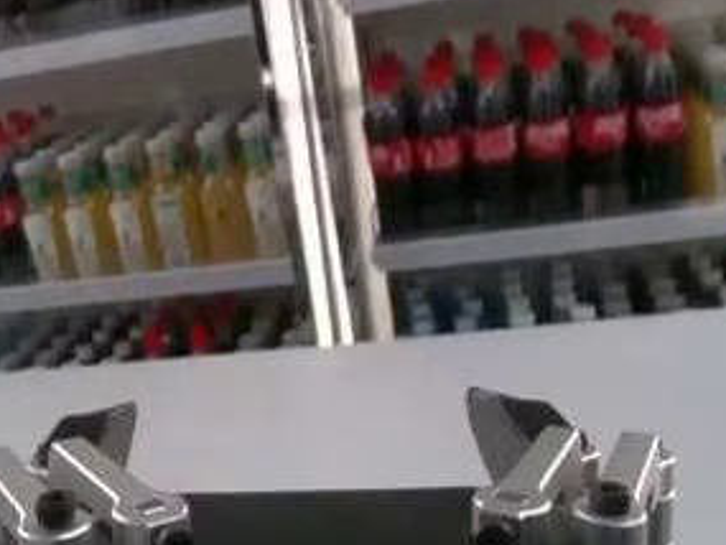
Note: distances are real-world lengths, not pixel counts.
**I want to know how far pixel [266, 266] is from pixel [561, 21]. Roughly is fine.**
Measured point to point, pixel [266, 266] and pixel [561, 21] are 64 cm apart.

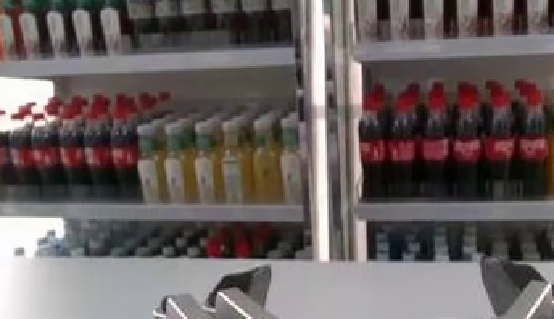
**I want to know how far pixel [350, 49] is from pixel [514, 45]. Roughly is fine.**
Measured point to point, pixel [350, 49] and pixel [514, 45] are 35 cm apart.

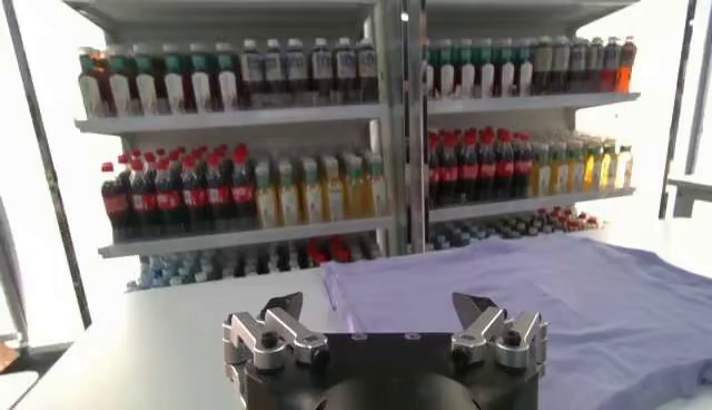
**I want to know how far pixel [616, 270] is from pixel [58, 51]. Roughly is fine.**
Measured point to point, pixel [616, 270] and pixel [58, 51] are 174 cm apart.

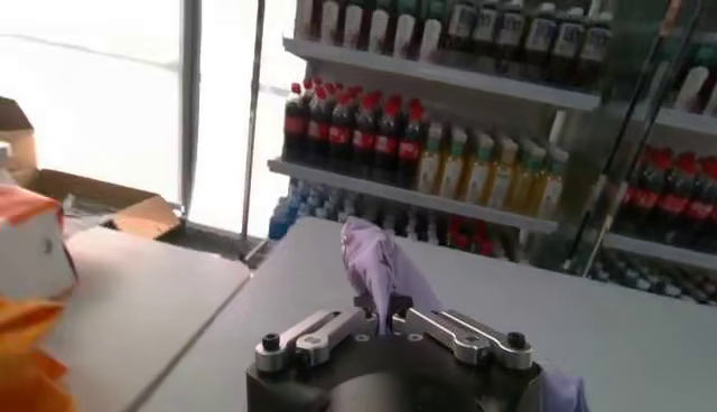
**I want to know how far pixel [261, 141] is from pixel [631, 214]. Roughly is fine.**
Measured point to point, pixel [261, 141] and pixel [631, 214] are 142 cm apart.

